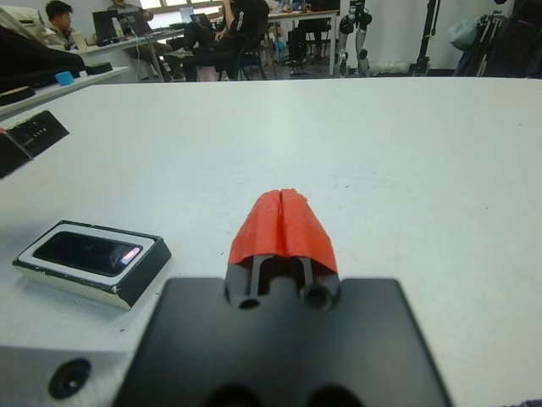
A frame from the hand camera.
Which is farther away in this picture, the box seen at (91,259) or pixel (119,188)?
Pixel (119,188) is further away.

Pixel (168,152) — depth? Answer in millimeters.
About 356 mm.

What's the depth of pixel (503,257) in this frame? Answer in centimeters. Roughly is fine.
Approximately 17 cm.

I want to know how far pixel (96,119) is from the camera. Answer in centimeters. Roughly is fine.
Its depth is about 53 cm.

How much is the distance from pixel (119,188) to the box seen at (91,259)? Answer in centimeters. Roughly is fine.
approx 14 cm

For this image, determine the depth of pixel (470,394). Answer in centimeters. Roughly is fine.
Depth: 11 cm.

